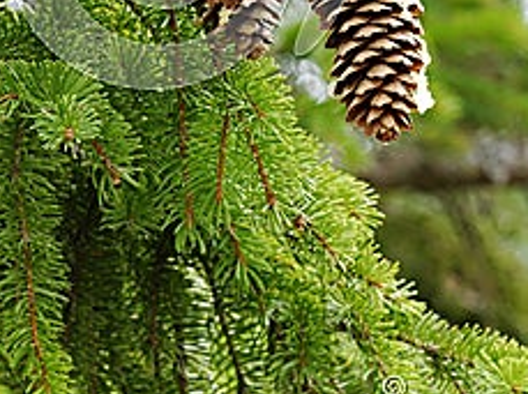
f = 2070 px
How far does the camera sit from the hanging pine cone at (370,8) (millimeters)?
Answer:
850
What distance separates the conifer branch at (28,259) from the camera (millimeters)?
Answer:
876
